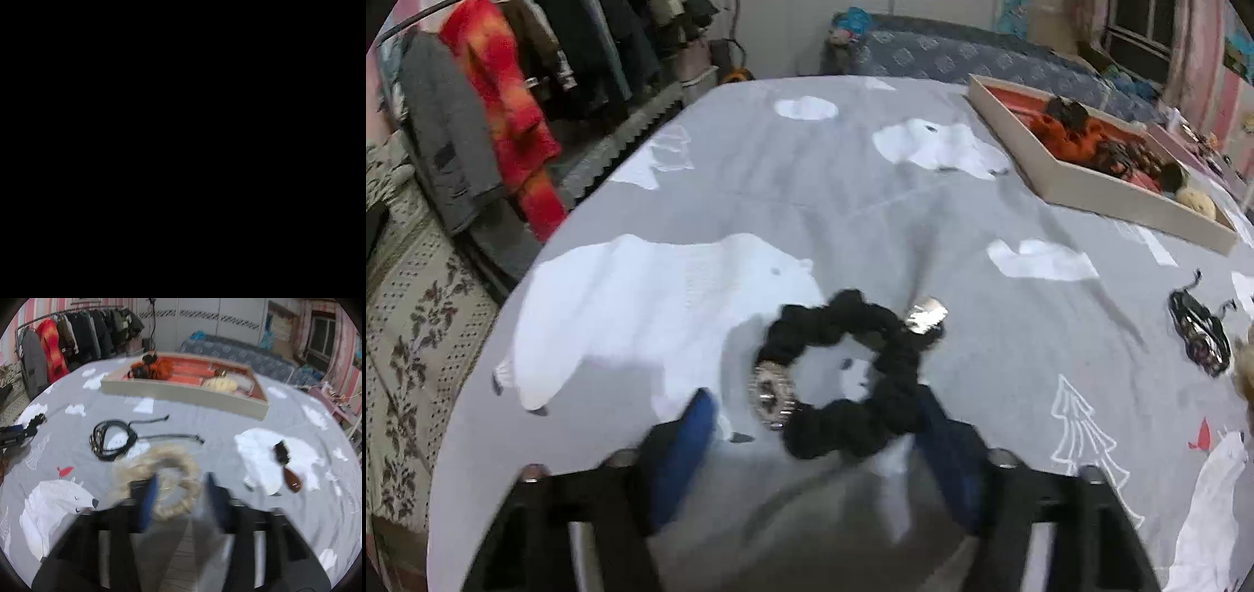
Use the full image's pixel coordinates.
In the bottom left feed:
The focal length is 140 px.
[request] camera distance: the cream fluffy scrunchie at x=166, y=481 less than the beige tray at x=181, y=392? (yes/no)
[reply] yes
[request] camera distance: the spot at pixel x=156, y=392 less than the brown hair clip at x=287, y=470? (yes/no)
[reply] no
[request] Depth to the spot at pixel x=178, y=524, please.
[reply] about 10.5 cm
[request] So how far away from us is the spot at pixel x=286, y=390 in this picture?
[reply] about 33.3 cm
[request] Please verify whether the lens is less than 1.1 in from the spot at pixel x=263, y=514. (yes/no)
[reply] no
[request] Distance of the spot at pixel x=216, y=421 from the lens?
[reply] about 20.3 cm
